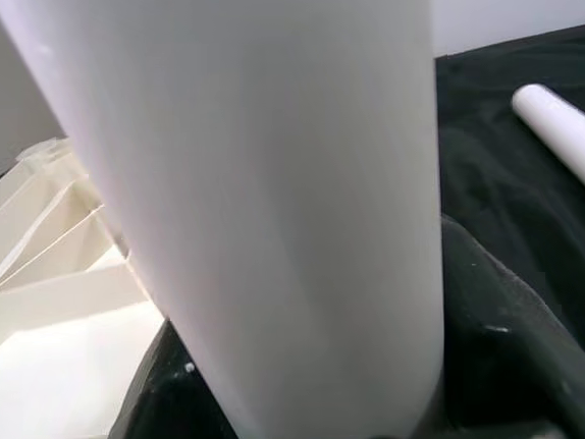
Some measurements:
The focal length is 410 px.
What's the spatial distance between point [102, 62] and point [259, 136] (inches)? Leave out the unit.
=> 0.7
Calculate the distance from point [442, 422] to point [231, 174]. Measure in inches. Leave out the unit.
=> 2.0
Estimate depth: point [184, 361]. Measure in inches. Leave out the unit.
=> 2.4
